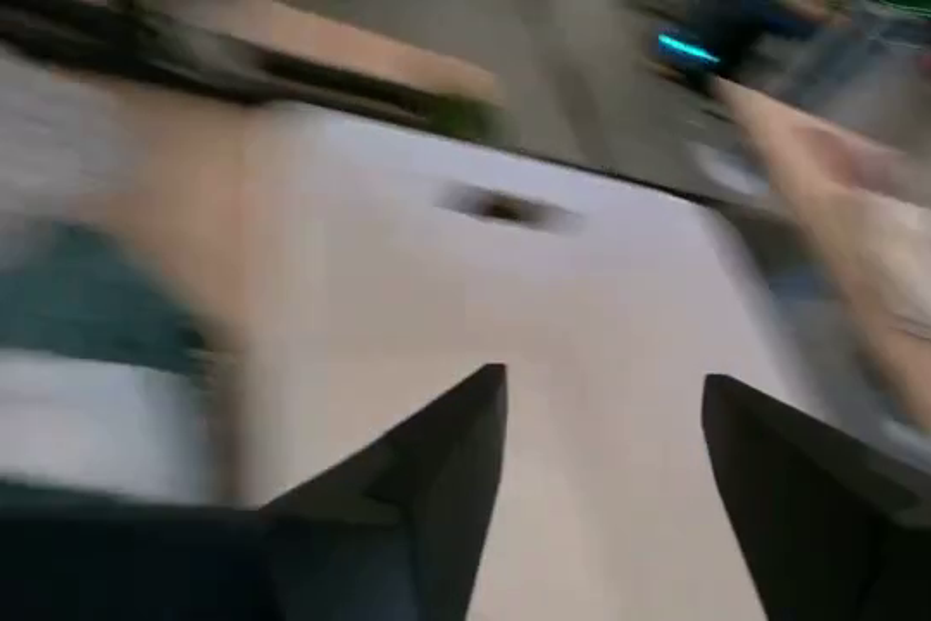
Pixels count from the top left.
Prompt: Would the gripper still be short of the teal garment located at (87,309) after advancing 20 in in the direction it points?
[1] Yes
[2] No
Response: [2] No

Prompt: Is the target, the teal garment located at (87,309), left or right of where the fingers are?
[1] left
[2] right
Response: [1] left

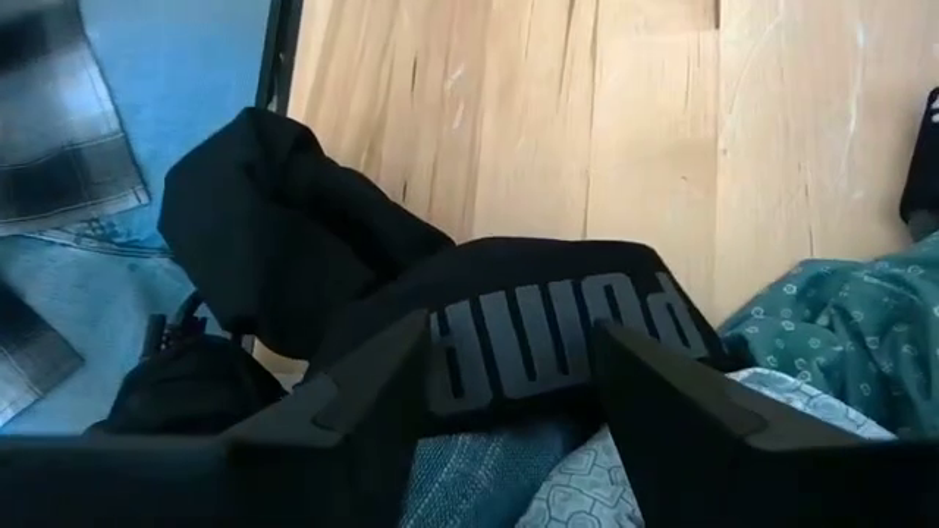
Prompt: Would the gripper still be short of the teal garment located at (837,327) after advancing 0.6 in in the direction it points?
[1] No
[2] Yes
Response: [2] Yes

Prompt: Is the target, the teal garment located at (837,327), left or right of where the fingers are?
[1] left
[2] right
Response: [2] right

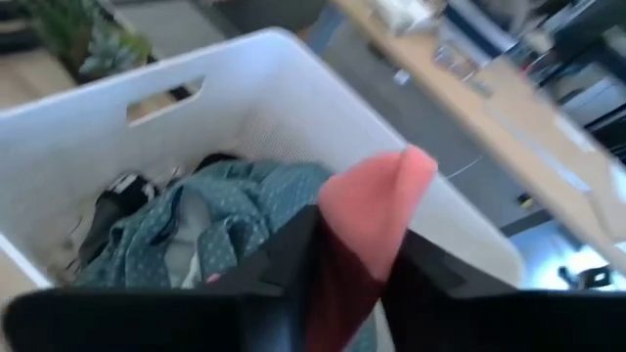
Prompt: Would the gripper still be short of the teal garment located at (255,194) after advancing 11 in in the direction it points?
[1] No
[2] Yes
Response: [1] No

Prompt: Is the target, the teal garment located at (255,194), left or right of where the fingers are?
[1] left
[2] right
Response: [1] left

